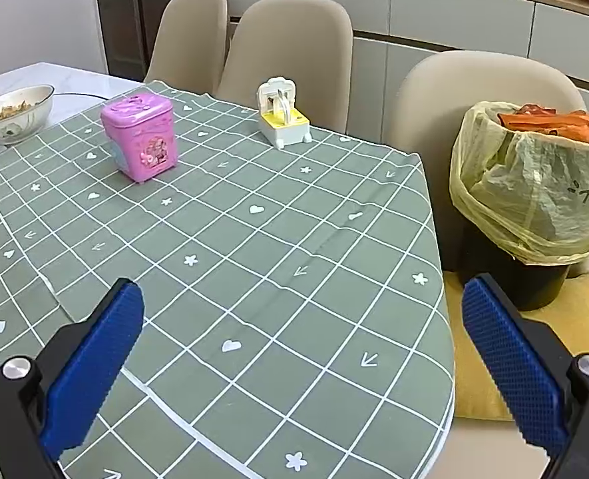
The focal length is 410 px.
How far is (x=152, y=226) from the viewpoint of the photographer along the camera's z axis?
428mm

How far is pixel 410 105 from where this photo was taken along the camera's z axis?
56.9 cm

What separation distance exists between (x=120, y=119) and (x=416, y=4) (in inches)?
36.11

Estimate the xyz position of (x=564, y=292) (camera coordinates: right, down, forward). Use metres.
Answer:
(0.441, 0.106, 0.567)

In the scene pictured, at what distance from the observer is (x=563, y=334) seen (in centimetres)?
52.1

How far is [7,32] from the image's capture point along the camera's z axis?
57.90 inches

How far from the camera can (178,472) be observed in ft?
0.767

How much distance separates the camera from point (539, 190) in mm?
431

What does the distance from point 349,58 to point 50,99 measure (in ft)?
2.409

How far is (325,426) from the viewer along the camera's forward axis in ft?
0.869

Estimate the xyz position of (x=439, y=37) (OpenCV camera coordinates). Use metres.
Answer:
(0.409, -0.551, 0.989)

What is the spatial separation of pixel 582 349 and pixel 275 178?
0.533 m

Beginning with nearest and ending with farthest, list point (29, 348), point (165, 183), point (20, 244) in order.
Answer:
point (29, 348), point (20, 244), point (165, 183)

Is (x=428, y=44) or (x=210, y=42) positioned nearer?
(x=428, y=44)

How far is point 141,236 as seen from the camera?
416 mm

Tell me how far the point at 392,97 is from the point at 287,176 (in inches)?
32.62

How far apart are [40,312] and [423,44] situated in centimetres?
111.8

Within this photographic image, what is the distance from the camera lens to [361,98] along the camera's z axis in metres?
1.245

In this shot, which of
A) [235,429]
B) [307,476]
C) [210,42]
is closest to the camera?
[307,476]

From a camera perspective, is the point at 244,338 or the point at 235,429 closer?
the point at 235,429

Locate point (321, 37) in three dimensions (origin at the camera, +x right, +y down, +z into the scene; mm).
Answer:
(73, -540, 1006)

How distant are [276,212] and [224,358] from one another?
191 millimetres

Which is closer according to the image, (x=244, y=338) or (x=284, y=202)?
(x=244, y=338)
